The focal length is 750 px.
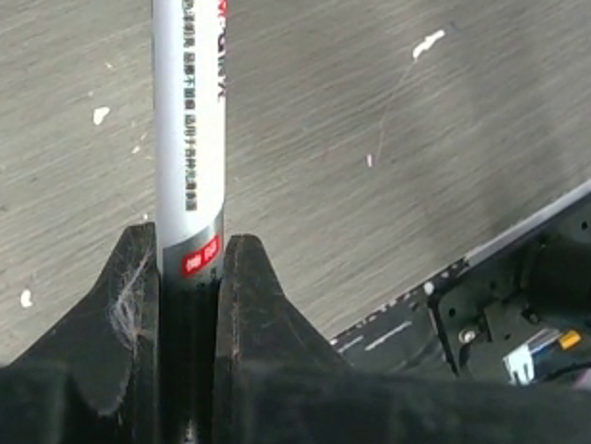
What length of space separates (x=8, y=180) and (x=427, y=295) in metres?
0.298

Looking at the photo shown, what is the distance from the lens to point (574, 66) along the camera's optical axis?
593mm

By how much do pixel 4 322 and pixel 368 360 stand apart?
0.244 meters

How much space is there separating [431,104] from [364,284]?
0.130m

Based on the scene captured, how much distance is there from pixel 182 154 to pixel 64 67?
1.022 feet

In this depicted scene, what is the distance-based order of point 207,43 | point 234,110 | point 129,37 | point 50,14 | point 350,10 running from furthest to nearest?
point 350,10, point 234,110, point 129,37, point 50,14, point 207,43

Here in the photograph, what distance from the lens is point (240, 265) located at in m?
0.112

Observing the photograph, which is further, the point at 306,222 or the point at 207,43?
the point at 306,222

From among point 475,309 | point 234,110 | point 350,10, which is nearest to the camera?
point 234,110

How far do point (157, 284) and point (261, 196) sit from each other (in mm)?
358

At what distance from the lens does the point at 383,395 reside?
0.037 metres

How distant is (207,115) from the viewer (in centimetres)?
10.1

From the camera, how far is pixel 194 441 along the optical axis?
0.381ft

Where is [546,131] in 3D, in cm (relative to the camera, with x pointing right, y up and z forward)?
(18.5, 6.9, 58.4)

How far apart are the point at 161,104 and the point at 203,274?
26 millimetres

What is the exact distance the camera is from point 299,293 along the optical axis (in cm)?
48.3

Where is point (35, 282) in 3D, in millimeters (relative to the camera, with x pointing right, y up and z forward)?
(-140, -33, 392)

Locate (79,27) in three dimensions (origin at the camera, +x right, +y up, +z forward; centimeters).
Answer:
(-11.6, 10.4, 38.6)

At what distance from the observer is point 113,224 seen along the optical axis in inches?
16.19

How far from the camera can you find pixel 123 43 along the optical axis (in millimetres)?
401

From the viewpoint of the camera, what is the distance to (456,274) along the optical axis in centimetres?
55.2

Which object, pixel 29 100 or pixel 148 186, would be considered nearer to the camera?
pixel 29 100

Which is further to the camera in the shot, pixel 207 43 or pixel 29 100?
pixel 29 100
